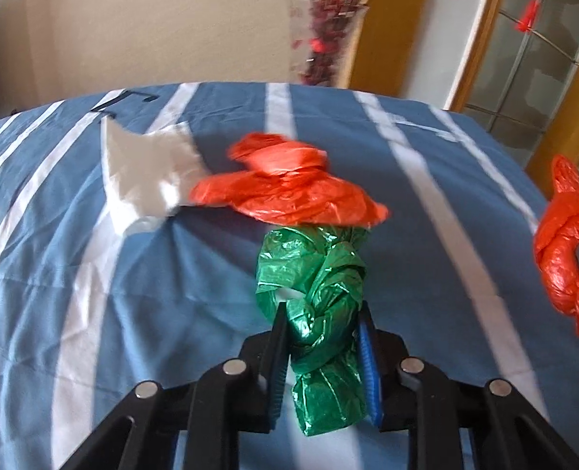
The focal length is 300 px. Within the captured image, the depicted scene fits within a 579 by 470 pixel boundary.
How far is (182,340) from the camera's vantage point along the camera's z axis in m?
0.139

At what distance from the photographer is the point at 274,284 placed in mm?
123

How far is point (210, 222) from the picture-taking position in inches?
7.74

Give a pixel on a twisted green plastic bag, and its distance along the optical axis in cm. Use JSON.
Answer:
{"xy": [314, 306], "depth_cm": 10.8}

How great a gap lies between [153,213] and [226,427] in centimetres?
14.4

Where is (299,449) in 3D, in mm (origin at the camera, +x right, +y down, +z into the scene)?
(1, 96, 107)

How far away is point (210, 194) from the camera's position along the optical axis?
158mm

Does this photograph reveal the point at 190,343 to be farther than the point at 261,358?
Yes

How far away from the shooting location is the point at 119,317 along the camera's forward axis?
0.468 ft

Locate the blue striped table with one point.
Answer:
(61, 262)

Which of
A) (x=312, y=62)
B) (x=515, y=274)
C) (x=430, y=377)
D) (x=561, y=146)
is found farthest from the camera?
(x=561, y=146)

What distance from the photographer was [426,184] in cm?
25.6

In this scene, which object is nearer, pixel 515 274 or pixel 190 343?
pixel 190 343

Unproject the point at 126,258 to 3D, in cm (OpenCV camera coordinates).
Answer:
(-10.6, 1.5, 17.0)

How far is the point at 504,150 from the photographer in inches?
14.10

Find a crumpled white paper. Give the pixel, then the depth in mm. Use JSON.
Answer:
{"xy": [143, 176], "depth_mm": 190}

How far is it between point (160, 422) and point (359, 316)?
78mm

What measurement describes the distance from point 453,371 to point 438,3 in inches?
35.52

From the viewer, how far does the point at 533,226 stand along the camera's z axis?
235 millimetres

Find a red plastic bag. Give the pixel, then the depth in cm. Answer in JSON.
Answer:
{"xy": [292, 190], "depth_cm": 15.1}

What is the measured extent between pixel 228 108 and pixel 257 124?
0.187ft
